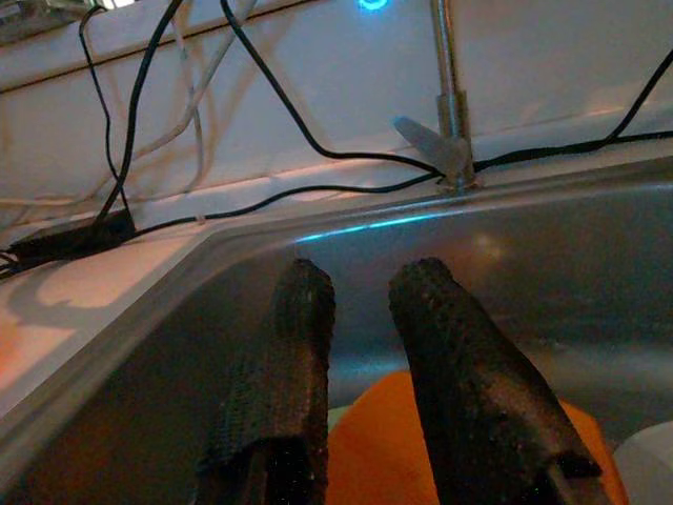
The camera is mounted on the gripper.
Input: The point at (x=525, y=238) further away than the point at (x=476, y=155)? Return a boolean.
Output: false
Input: How far does the point at (x=21, y=273) lie from the point of view of this shot? Roughly is fine.
Output: 0.50 m
Input: Estimate depth: the point at (x=424, y=183). Roughly is fine.
Output: 0.43 m
Input: In terms of depth, which comes first from the camera: the point at (x=419, y=387) or the point at (x=35, y=186)?
Output: the point at (x=419, y=387)
